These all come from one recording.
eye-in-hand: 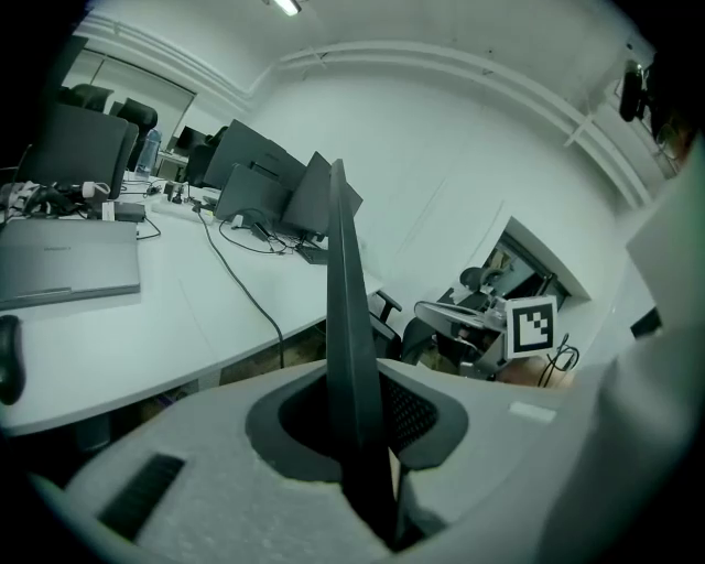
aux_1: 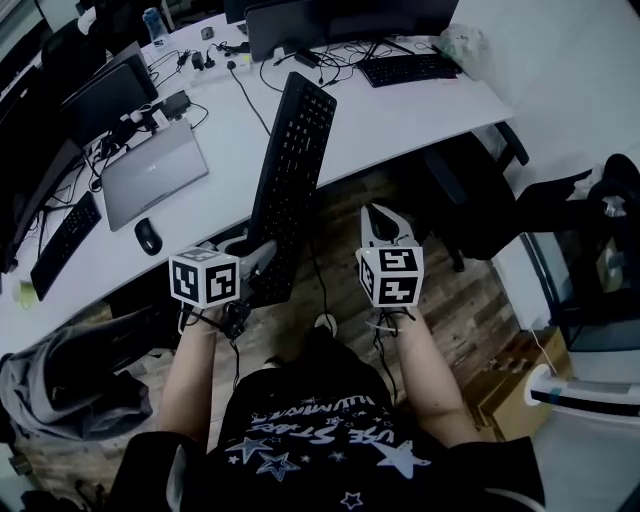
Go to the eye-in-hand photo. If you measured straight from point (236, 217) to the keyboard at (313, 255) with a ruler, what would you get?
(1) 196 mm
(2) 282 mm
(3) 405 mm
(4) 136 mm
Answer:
(3) 405 mm
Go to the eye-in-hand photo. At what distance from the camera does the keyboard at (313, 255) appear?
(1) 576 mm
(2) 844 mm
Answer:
(2) 844 mm
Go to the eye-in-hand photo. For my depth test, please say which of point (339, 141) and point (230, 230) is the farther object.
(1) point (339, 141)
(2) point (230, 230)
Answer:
(1) point (339, 141)
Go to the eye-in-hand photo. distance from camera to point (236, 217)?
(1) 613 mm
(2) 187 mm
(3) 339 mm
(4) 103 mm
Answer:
(1) 613 mm
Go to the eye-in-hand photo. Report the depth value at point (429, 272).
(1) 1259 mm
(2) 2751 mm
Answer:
(1) 1259 mm
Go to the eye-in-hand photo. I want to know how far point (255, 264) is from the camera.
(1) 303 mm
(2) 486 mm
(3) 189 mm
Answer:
(2) 486 mm
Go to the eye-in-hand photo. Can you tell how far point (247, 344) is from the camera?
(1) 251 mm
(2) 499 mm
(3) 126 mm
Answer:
(1) 251 mm
